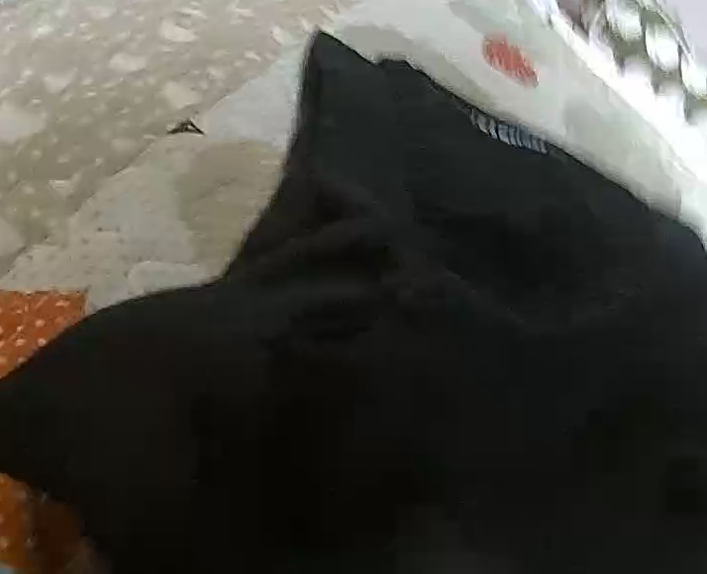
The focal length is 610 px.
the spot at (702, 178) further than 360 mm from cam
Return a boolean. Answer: true
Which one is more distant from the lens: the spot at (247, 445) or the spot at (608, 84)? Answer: the spot at (608, 84)
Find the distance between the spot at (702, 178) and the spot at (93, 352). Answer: roughly 634 mm
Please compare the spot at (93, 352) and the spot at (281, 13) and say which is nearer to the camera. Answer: the spot at (93, 352)
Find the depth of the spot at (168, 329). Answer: roughly 121 mm
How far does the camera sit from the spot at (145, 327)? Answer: roughly 119 mm
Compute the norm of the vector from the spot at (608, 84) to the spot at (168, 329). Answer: roughly 566 mm
